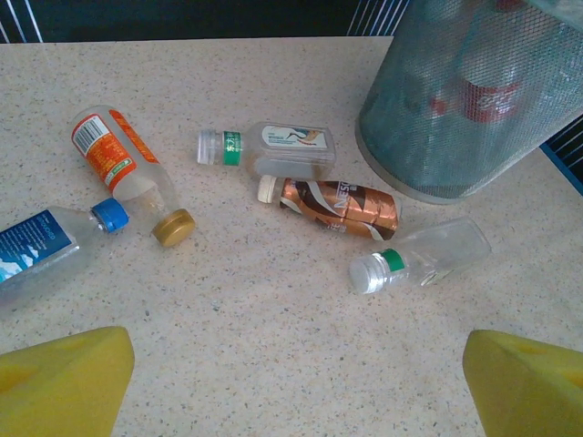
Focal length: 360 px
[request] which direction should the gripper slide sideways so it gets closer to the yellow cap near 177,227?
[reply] Left.
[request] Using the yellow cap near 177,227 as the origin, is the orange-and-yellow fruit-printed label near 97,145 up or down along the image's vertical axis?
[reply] Up.
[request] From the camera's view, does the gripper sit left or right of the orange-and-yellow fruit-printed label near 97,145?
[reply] Right.
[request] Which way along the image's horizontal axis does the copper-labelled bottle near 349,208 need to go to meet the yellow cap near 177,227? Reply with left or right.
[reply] Left.
